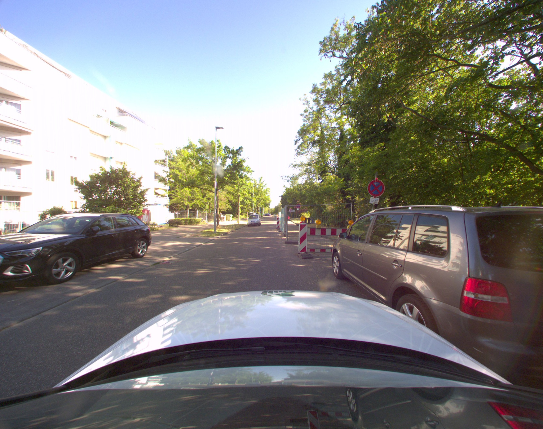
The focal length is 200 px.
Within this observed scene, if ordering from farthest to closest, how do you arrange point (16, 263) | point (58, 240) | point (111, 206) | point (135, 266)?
point (111, 206), point (135, 266), point (58, 240), point (16, 263)

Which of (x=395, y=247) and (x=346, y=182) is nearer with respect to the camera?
(x=395, y=247)

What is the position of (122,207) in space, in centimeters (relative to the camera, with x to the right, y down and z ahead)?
(-1185, -43, 1573)

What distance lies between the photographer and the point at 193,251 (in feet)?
28.6

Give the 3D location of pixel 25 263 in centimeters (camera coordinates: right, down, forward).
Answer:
(-517, 103, 421)

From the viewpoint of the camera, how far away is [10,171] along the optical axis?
58.8ft

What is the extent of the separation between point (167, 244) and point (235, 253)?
14.7 ft

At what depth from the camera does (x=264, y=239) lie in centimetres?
1207

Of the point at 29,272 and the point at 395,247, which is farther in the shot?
the point at 29,272

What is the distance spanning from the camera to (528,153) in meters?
5.33

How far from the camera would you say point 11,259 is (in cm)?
407

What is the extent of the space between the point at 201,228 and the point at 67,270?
16304 mm

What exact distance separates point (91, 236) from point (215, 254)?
3.77m

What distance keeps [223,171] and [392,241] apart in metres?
22.1

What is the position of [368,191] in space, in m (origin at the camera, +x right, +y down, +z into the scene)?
(3.26, -0.76, 7.11)

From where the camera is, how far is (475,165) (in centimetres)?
609

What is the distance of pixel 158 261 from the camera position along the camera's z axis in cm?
685

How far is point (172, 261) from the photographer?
274 inches

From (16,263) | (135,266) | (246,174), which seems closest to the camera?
(16,263)

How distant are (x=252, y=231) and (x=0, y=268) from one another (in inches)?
565

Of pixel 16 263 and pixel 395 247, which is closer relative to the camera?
pixel 395 247

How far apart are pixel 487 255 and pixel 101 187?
18.7 meters

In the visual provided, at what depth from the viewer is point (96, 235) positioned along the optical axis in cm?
562
